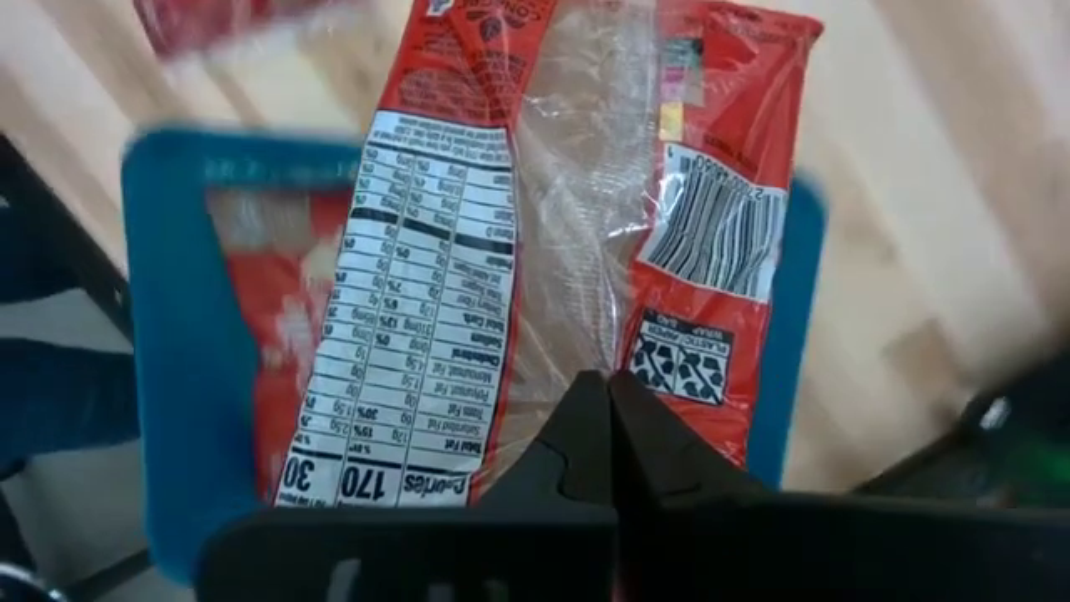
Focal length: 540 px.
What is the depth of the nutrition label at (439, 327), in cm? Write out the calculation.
True size ≈ 4.4 cm
Opposite edges: (331, 301), (508, 345)
Apparent size = √((508 − 331)² + (345 − 301)²) = 182 px
Distance from the camera = focal length × true size / apparent size = 540 × 4.4 / 182 = 13.1 cm
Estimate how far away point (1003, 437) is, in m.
0.248
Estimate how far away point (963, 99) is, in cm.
23.2
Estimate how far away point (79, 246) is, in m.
0.256
